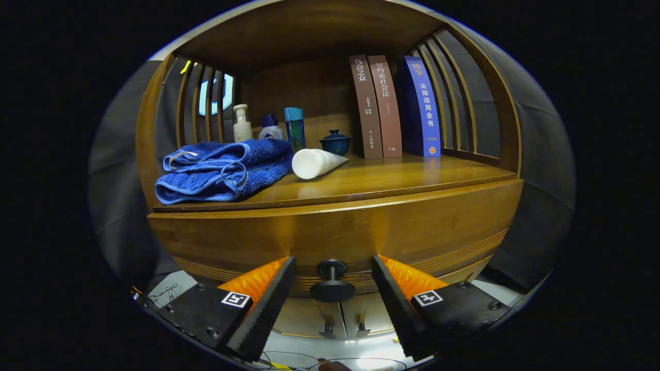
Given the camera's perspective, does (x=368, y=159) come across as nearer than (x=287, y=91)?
Yes

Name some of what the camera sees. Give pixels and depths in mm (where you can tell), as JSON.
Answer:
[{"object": "countertop", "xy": [412, 175], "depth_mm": 168}, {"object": "white tube", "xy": [315, 162], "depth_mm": 180}, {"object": "dark round knob", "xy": [332, 282]}, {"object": "wooden cabinet", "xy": [330, 231], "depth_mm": 125}, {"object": "folded blue towel", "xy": [221, 170], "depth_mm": 126}, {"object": "drawer", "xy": [361, 234], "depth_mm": 127}]

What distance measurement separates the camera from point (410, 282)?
8.7 centimetres

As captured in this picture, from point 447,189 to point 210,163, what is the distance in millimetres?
248

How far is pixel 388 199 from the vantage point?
12.6cm

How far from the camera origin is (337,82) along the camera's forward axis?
39.2 centimetres

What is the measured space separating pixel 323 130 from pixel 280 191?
346 mm

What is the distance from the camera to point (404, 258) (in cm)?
13.8

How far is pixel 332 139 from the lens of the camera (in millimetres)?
335

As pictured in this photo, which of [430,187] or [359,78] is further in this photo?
[359,78]

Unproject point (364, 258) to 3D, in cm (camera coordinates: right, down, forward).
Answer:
(2.7, 6.6, 13.6)

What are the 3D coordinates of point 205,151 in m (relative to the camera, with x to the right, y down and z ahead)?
(-0.204, -0.075, 0.204)

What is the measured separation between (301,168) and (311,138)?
0.306m

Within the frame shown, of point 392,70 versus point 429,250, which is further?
point 392,70

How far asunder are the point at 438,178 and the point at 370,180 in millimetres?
72

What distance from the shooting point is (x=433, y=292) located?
62 millimetres

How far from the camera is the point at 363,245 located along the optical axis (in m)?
0.131

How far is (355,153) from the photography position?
0.431m
